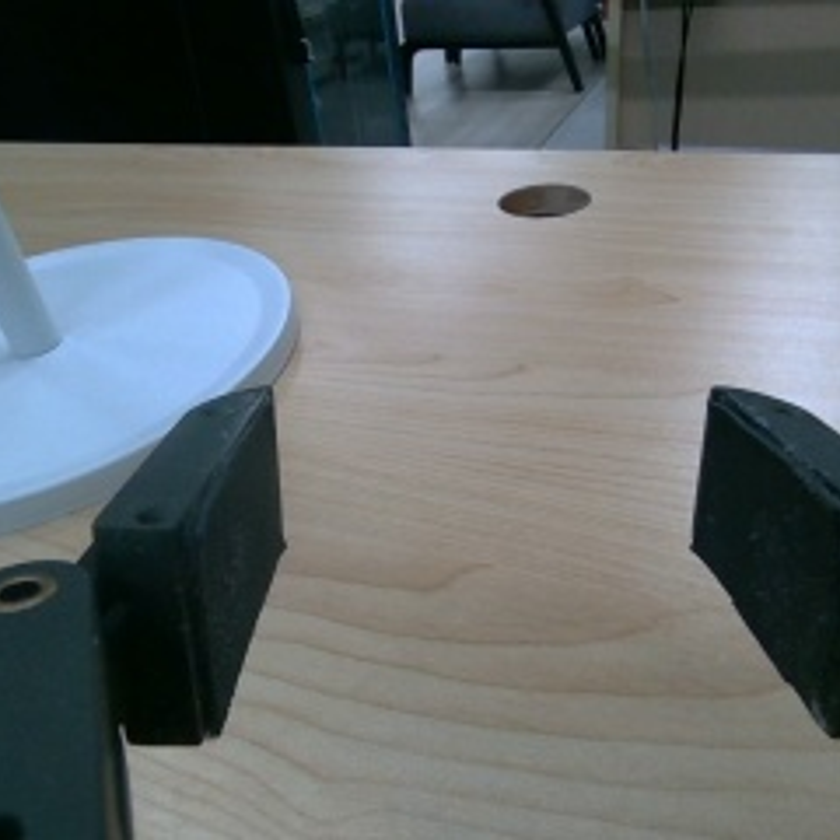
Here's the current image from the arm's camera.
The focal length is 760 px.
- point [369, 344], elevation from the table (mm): 0
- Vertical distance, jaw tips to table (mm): 80
